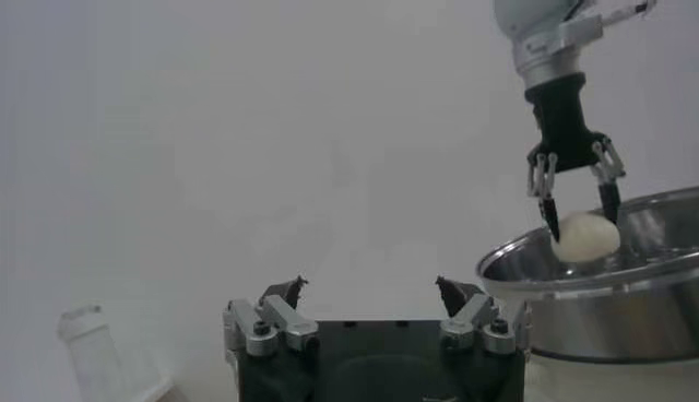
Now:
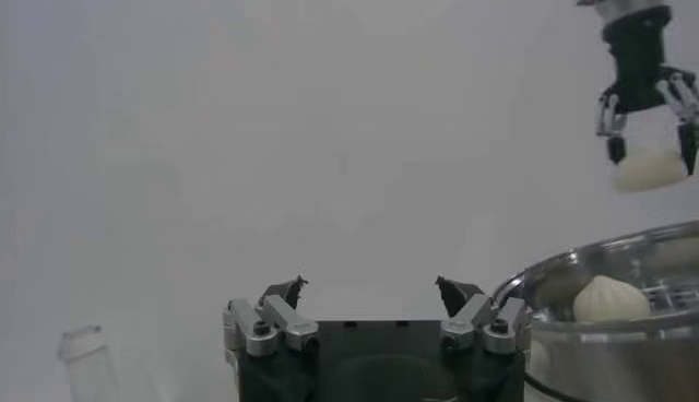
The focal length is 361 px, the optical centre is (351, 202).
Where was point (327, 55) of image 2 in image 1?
[316, 35]
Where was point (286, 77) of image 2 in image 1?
[276, 58]
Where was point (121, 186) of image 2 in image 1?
[115, 168]
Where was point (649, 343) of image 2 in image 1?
[615, 297]
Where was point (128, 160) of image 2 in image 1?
[120, 142]
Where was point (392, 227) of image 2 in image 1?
[383, 206]
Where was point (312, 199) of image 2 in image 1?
[305, 179]
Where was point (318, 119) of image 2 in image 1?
[309, 100]
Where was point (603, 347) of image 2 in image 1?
[575, 303]
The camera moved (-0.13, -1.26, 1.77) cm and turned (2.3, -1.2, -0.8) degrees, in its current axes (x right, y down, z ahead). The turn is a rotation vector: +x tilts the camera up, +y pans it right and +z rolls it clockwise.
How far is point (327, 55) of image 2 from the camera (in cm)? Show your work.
Same point in image 1: (316, 35)
Lens distortion: small
Without the rotation = (316, 35) rotated by (-2.3, 1.2, 0.8) degrees = (326, 52)
Disparity in y = 52 - 55 = -3 px, too small to triangulate
Depth ~ 67.4 cm
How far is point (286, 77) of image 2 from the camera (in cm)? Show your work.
Same point in image 1: (276, 58)
Lens distortion: small
Without the rotation = (276, 58) rotated by (-2.3, 1.2, 0.8) degrees = (287, 74)
Disparity in y = 74 - 77 = -3 px, too small to triangulate
Depth ~ 67.0 cm
